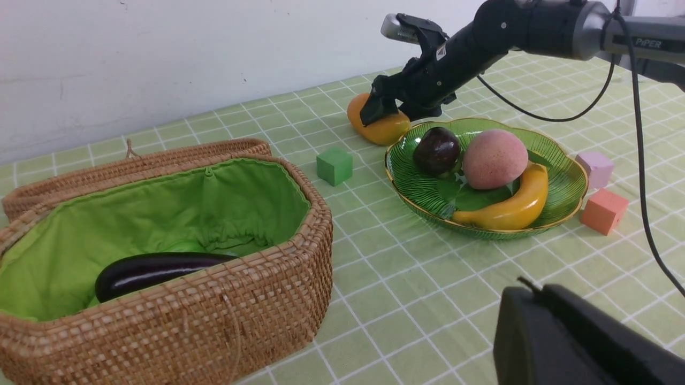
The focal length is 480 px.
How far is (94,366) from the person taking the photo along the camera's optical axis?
338 mm

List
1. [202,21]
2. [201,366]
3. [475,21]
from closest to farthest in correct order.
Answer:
[201,366] → [475,21] → [202,21]

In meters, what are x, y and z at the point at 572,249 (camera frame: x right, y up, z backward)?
(0.260, -0.059, -0.558)

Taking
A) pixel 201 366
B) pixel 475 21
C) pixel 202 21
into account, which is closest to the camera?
pixel 201 366

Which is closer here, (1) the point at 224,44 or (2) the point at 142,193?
(2) the point at 142,193

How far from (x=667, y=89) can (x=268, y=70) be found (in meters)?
0.723

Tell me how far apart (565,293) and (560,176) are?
550 millimetres

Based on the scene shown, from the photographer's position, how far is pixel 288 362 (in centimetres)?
43.9

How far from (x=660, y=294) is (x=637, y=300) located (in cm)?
2.9

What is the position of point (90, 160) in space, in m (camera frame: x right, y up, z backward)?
(-0.356, 0.053, -0.677)

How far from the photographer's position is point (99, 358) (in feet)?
1.102

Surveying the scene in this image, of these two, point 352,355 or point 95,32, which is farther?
point 95,32

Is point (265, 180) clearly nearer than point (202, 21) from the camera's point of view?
Yes

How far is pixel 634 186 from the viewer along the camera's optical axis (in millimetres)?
645

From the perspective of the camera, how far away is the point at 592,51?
476 millimetres

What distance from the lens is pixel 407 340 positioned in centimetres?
46.4

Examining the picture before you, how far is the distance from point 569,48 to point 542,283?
0.243 meters

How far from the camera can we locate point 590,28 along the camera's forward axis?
461 millimetres

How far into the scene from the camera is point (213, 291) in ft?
1.137

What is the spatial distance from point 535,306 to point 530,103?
0.790 m

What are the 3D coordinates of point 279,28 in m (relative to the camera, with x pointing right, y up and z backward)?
(-0.105, 0.266, -0.757)

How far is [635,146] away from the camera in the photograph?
720 millimetres

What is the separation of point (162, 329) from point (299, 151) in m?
0.402
